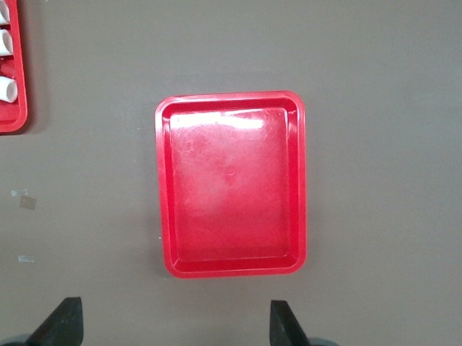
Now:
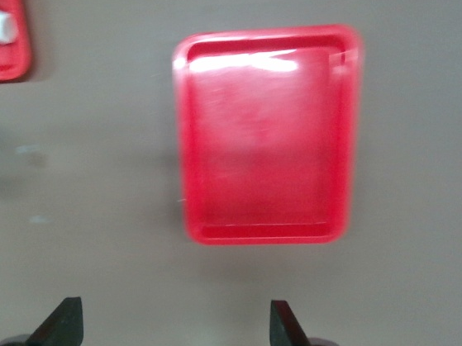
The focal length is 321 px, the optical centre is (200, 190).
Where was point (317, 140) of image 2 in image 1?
[277, 183]
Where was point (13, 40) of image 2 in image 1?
[14, 100]
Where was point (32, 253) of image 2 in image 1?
[16, 292]
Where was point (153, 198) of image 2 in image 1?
[134, 236]
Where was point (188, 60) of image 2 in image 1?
[166, 117]
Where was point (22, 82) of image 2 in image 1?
[20, 135]
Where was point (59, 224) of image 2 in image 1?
[45, 263]
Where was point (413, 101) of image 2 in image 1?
[351, 150]
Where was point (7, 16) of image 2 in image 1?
[10, 81]
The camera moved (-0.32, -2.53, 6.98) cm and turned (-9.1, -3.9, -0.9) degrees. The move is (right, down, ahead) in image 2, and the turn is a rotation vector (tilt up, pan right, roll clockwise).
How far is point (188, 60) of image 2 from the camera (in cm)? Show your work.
In image 1: (166, 117)
Lens distortion: small
With the camera's turn undone = (166, 117) rotated by (9.1, 3.9, 0.9) degrees = (188, 61)
Shift in y = 61 - 60 = 1 px, too small to triangulate
Depth by eye ~ 48.1 cm
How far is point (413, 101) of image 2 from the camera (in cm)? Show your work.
In image 1: (351, 150)
Lens distortion: small
With the camera's turn undone = (351, 150) rotated by (9.1, 3.9, 0.9) degrees = (385, 97)
Shift in x = 385 - 413 = -28 px
Pixels from centre = 385 - 200 = 185 px
Depth = (focal length * move right - pixels from centre * move ahead) / shift = (321 * (-0.32) - 185 * 6.98) / (-28) = (-102.72 - 1291.3) / (-28) = -1394.02 / (-28) = 49.8 cm
